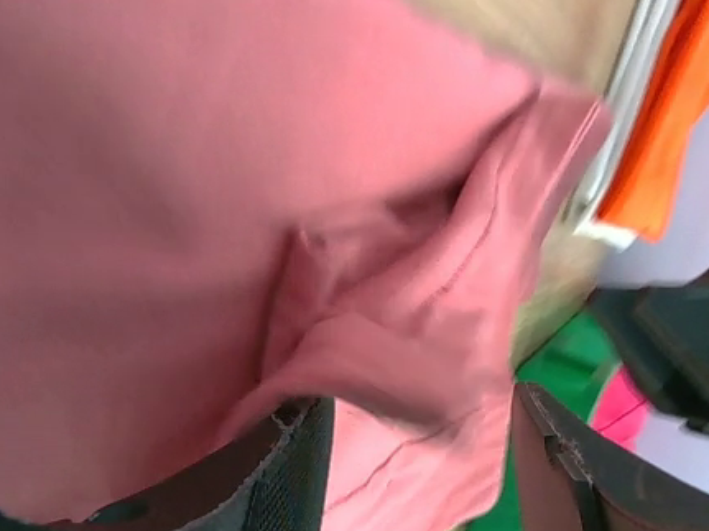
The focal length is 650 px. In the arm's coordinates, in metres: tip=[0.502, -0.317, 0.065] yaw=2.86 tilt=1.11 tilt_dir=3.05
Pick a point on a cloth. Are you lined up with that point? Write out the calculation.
Cloth: at (704, 38)
Where the gripper would land, going straight down: (360, 363)
Gap right in the picture ≈ 0.374 m
Gap up in the picture ≈ -0.025 m (measured parallel to the ground, though from here the point appears above the landing spot)
Picture right, in the arm's axes = (cos(yaw), sin(yaw)) = (cos(2.86), sin(2.86)) = (-0.961, 0.278)
Picture up, in the arm's axes = (-sin(yaw), cos(yaw)) = (-0.278, -0.961)
Move = gap right · picture right + gap up · picture up = 0.374 · (-0.961, 0.278) + (-0.025) · (-0.278, -0.961) = (-0.352, 0.128) m
Goal = tip + move = (0.502, -0.317) + (-0.352, 0.128) = (0.150, -0.189) m
Length of the move = √((-0.352)² + 0.128²) = 0.375 m
Lined up (within 0.02 m)? 0.375 ≥ 0.02, so no
